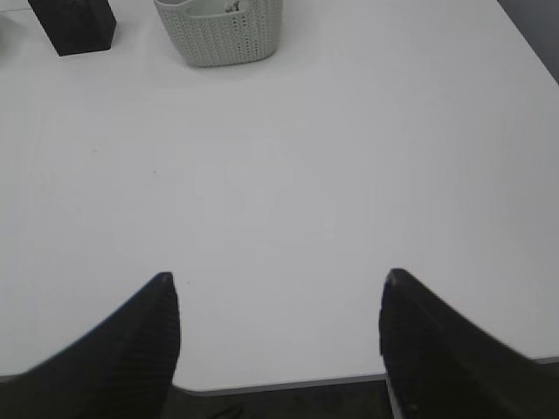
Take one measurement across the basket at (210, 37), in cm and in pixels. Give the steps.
Physical size ~ 13.1 cm
Opposite edges: (169, 33), (279, 33)
Size in the image = 279 - 169 = 110 px
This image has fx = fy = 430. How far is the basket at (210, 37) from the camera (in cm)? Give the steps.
Depth = focal length * physical size / size in the image = 430 * 13.1 / 110 = 51.2 cm
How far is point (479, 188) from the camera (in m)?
0.401
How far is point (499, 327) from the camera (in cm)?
32.4
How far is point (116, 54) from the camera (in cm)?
58.8
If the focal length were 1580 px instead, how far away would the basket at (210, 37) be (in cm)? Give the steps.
Depth = focal length * physical size / size in the image = 1580 * 13.1 / 110 = 188.2 cm
